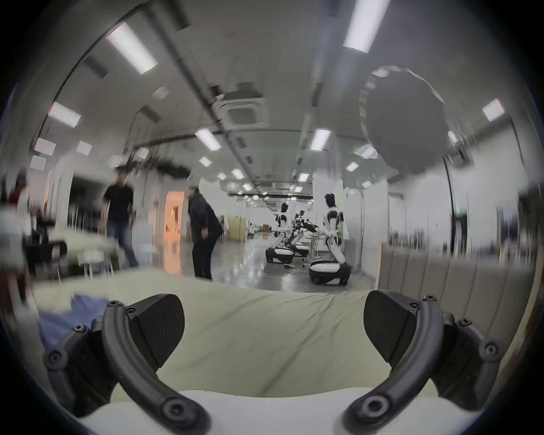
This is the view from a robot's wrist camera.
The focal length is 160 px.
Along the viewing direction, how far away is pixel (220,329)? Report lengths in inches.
Approximately 21.5 in.

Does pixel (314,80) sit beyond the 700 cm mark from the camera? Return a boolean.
False

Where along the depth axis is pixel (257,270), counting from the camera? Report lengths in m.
Approximately 3.411 m.

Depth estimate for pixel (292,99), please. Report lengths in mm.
Approximately 4669 mm.

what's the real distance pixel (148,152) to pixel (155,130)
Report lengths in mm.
Approximately 1103 mm.

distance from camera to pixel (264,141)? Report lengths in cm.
Approximately 741.1 cm.

